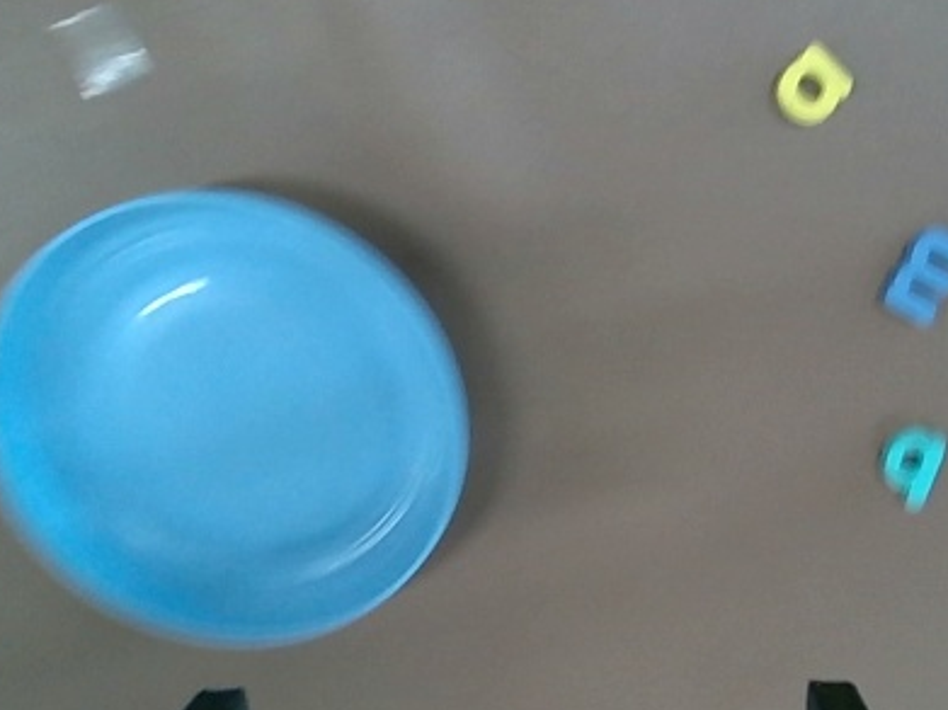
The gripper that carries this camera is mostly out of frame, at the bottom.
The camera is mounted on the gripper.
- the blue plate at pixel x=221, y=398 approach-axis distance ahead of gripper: 240 mm
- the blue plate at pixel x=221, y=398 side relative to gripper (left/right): left
